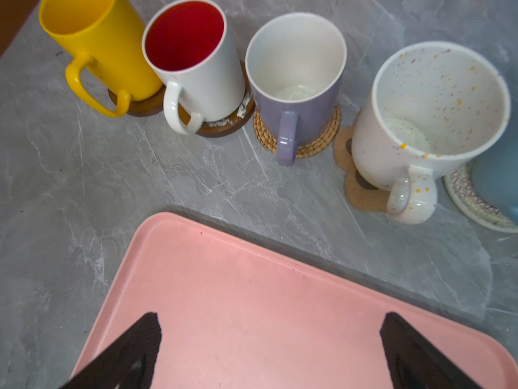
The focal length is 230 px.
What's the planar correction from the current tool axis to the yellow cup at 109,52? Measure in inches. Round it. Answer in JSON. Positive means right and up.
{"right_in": -6, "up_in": 4}
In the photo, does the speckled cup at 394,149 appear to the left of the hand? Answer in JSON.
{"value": false}
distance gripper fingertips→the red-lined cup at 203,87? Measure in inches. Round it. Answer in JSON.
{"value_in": 8}
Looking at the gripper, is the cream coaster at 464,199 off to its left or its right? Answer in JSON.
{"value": "right"}
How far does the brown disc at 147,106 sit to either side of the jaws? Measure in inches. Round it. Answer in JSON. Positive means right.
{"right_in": -6}
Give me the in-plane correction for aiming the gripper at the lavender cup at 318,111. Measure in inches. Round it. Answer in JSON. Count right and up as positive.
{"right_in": 2, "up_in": 2}
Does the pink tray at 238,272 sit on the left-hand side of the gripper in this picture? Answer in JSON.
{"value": true}
